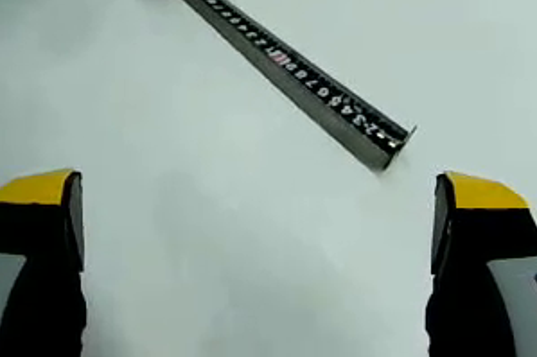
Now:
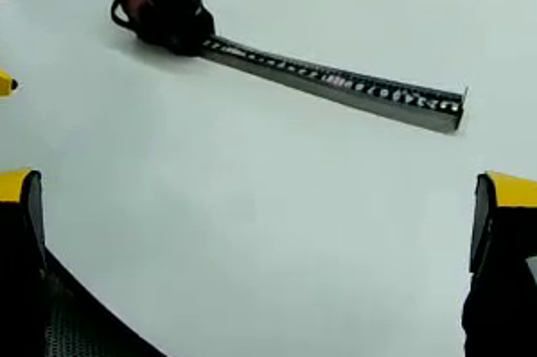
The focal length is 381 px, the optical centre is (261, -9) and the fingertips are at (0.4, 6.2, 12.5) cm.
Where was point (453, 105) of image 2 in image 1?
[391, 140]
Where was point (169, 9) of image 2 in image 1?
out of view
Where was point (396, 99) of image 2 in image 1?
[332, 104]
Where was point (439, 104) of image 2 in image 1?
[376, 132]
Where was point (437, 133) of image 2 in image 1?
[362, 165]
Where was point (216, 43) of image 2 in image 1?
out of view
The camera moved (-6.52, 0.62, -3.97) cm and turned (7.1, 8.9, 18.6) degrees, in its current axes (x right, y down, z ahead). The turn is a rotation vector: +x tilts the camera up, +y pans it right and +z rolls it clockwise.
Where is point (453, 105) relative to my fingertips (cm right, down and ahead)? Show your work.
Same point in image 1: (391, 140)
Lens distortion: too large to triangulate
Depth by eye ≈ 24.1 cm
Right of the camera ≈ 13.8 cm
Down from the camera ≈ 8.2 cm
Offset = (right, down, depth) - fingertips = (13.8, 8.2, 24.1) - (0.4, 6.2, 12.5) = (13.4, 2.0, 11.6) cm
Would the fingertips close on that exact spot? no
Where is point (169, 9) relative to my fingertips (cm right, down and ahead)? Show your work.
Same point in image 1: out of view, so can't triangulate
Depth by eye ≈ 33.1 cm
Right of the camera = (x - centre x) · depth / focal length = (169 - 261) · 33.1 / 381 = -8.0 cm
Down from the camera = (y - centre y) · depth / focal length = (9 - (-9)) · 33.1 / 381 = 1.6 cm
Offset = (right, down, depth) - fingertips = (-8.0, 1.6, 33.1) - (0.4, 6.2, 12.5) = (-8.4, -4.6, 20.6) cm
Would the fingertips close on that exact spot? no
